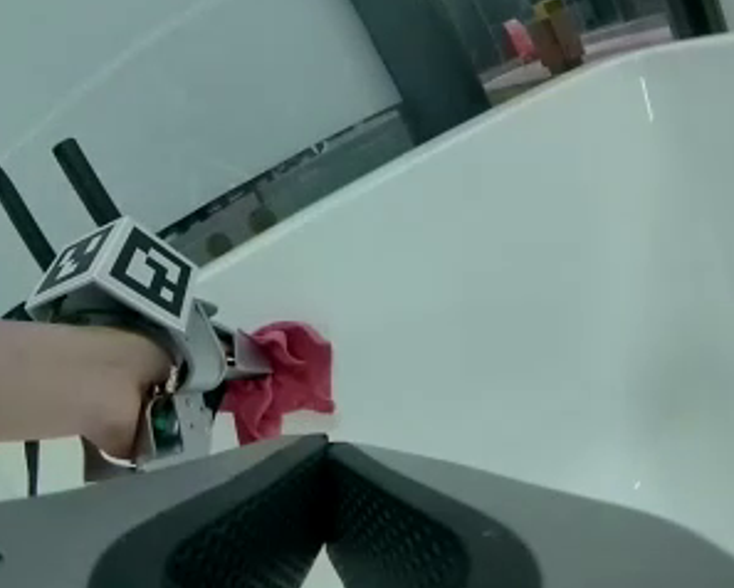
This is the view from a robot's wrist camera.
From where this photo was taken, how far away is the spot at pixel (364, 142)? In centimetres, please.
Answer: From where the picture was taken, the spot at pixel (364, 142) is about 76.1 cm away.
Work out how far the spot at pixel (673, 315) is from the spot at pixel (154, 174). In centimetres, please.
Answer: A straight line from the spot at pixel (673, 315) to the spot at pixel (154, 174) would be 94.1 cm long.
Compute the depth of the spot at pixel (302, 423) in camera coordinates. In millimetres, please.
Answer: The camera is separated from the spot at pixel (302, 423) by 378 mm.
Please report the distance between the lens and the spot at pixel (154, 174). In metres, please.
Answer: The distance between the lens and the spot at pixel (154, 174) is 0.731 m.
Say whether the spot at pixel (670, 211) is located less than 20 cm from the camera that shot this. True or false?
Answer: false
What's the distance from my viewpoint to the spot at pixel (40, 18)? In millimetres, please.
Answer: The z-distance from the camera to the spot at pixel (40, 18) is 539 mm.
